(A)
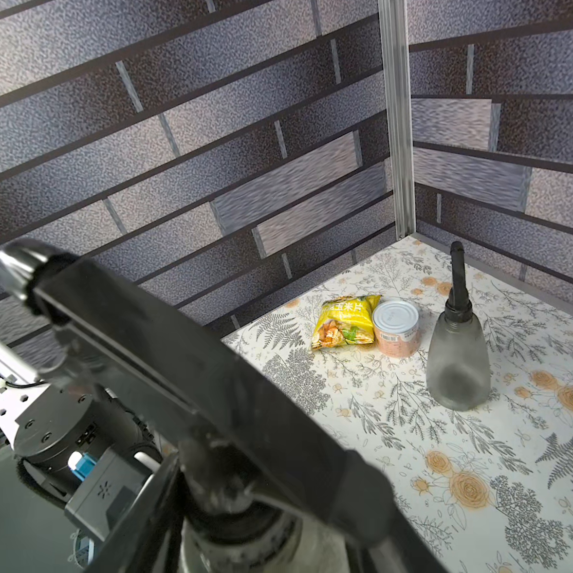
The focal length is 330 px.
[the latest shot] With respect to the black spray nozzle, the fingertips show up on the left side of the frame.
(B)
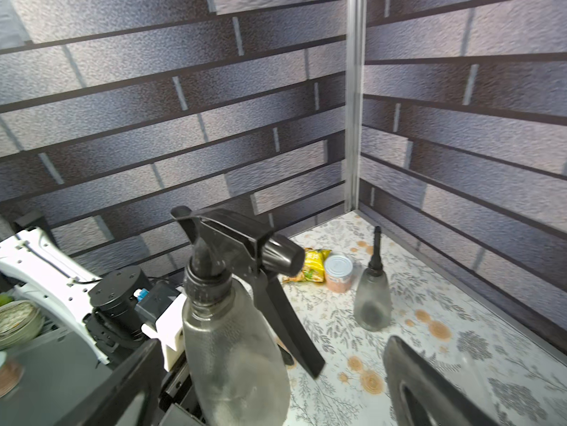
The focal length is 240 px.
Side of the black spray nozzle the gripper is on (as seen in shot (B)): left
